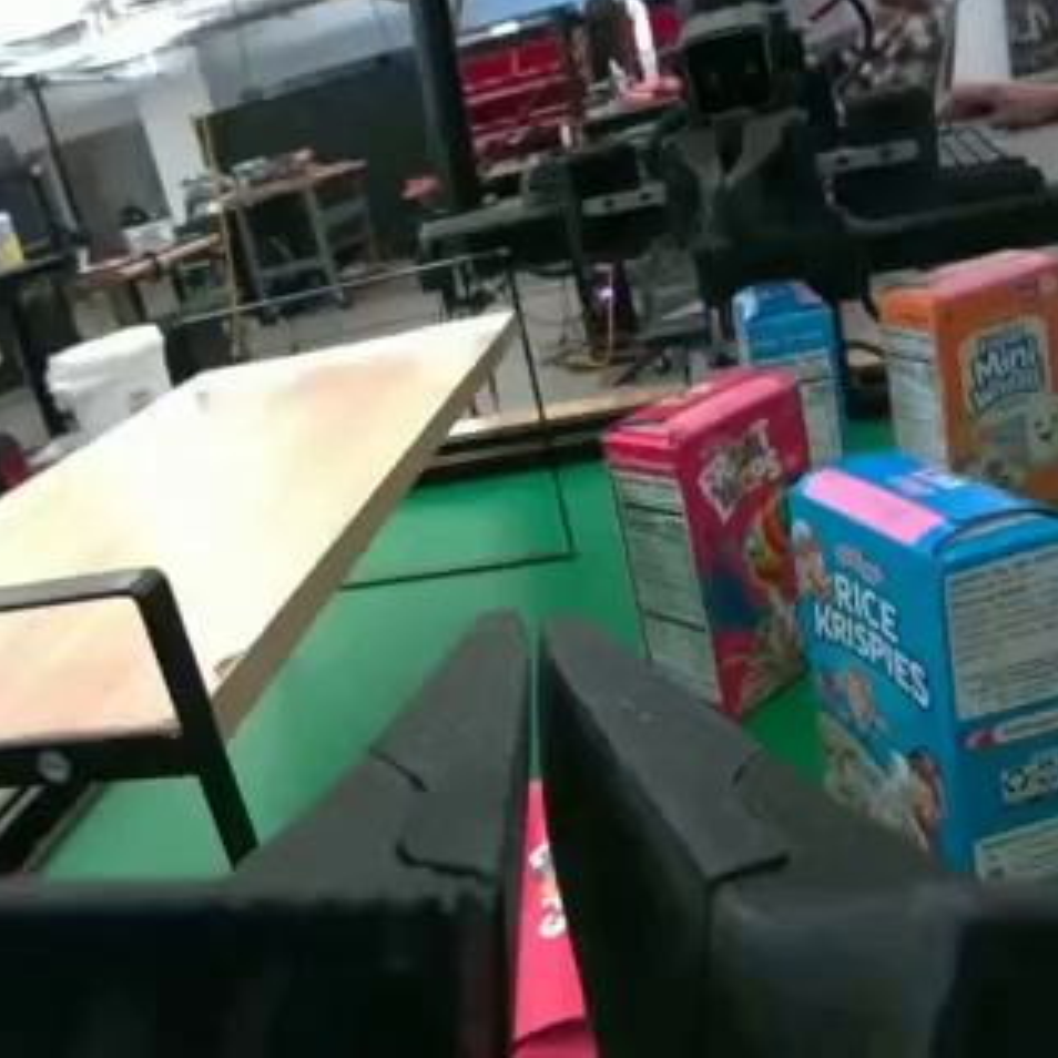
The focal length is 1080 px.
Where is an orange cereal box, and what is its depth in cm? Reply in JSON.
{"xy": [973, 324], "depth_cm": 50.6}
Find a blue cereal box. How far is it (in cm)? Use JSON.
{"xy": [936, 560], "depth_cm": 27.1}
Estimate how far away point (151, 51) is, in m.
4.82
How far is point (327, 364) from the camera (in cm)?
57.2
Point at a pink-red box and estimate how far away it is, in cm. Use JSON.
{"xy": [706, 454], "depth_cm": 40.4}
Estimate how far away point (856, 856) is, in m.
0.06
